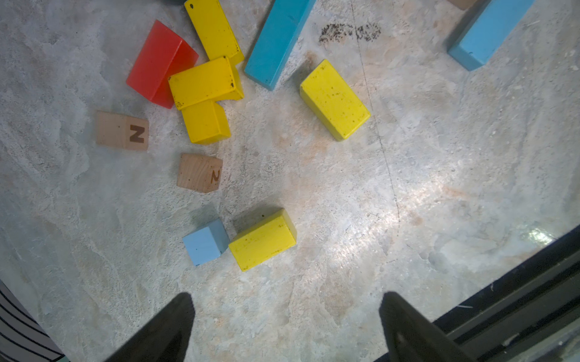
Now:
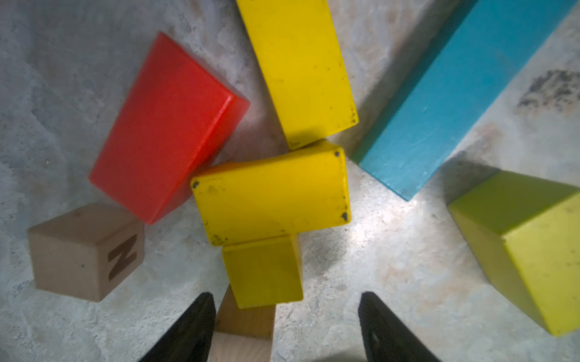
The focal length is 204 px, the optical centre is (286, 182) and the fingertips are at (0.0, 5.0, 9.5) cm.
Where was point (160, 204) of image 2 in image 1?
[156, 89]
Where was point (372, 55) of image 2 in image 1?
[249, 28]
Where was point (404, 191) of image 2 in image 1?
[266, 80]
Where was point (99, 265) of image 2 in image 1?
[126, 126]
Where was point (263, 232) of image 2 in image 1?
[198, 98]
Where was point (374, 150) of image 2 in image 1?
[248, 63]
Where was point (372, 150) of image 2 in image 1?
[247, 64]
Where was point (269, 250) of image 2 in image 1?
[202, 107]
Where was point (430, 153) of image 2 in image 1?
[273, 62]
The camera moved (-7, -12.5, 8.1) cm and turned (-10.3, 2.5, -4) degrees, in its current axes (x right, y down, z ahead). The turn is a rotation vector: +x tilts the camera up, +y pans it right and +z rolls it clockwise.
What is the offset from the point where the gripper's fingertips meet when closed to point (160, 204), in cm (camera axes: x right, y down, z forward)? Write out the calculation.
Same point in image 1: (156, 89)
Lens distortion: small, but non-square pixels can throw off triangulation
Depth by eye ≈ 7.9 cm
Right of the camera = (x - centre x) * depth / focal length = (160 - 286) * 7.9 / 204 = -4.9 cm
Down from the camera = (y - centre y) * depth / focal length = (204 - 182) * 7.9 / 204 = 0.9 cm
From the fingertips = (right, down, depth) - fingertips = (-4.9, 0.9, 7.9) - (0.0, 5.0, 9.5) = (-4.9, -4.1, -1.6) cm
Would the fingertips close on that exact spot? no
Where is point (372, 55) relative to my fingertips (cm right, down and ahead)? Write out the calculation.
Same point in image 1: (249, 28)
Lens distortion: small
With the camera's turn undone = (249, 28) rotated by (10.3, -2.5, 4) degrees = (247, -44)
Disparity in x = 247 - 372 = -125 px
Pixels from centre = 247 - 286 = -39 px
Depth = (focal length * move right - pixels from centre * move ahead) / disparity = (204 * (-7) - (-39) * 8.1) / (-125) = (-1428 - (-315.9)) / (-125) = -1112.1 / (-125) = 8.9 cm
Right of the camera ≈ 3.7 cm
Down from the camera ≈ -5.2 cm
From the fingertips = (right, down, depth) - fingertips = (3.7, -5.2, 8.9) - (0.0, 5.0, 9.5) = (3.7, -10.2, -0.6) cm
Would the fingertips close on that exact spot? no
